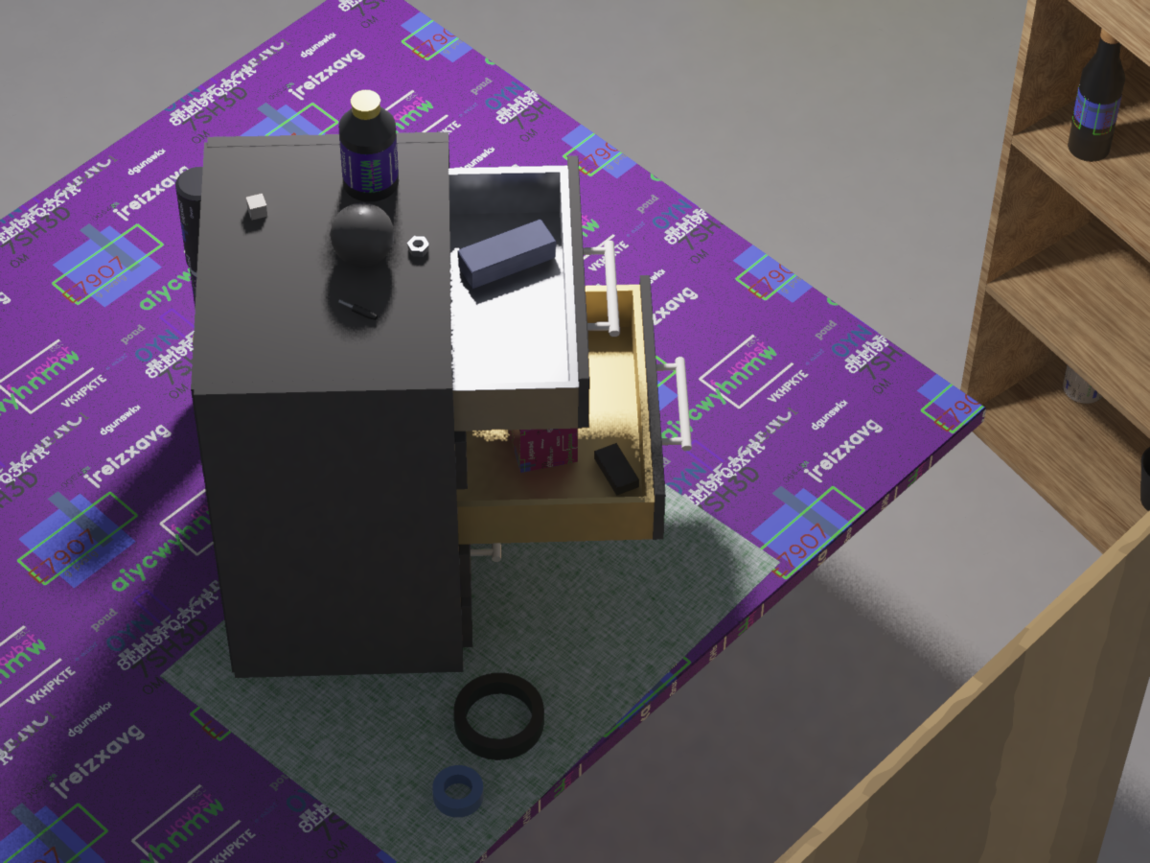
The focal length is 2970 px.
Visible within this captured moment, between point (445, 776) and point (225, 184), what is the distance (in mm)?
698

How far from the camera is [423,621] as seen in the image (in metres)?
3.34

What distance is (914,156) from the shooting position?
5069 millimetres

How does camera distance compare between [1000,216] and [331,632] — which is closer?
[331,632]

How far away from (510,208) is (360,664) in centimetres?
55.3

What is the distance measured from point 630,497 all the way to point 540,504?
97 millimetres

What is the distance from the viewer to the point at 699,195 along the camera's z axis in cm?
500.9

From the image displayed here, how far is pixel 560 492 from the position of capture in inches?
130.35

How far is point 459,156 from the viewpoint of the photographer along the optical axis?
3.93 m

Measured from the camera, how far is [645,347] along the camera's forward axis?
10.955 feet

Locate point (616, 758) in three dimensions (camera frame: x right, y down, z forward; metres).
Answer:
(0.060, 0.475, 4.314)

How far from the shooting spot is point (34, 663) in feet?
11.24

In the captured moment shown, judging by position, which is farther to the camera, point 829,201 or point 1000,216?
point 829,201

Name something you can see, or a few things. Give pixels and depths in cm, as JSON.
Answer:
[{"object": "ball", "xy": [361, 234], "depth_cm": 307.1}]

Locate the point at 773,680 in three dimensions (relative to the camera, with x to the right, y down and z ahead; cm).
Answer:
(29.4, 36.8, 440.1)

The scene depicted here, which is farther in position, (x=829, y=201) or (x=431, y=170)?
(x=829, y=201)

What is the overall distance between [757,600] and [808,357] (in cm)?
38.1

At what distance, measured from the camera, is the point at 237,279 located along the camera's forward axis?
3109mm
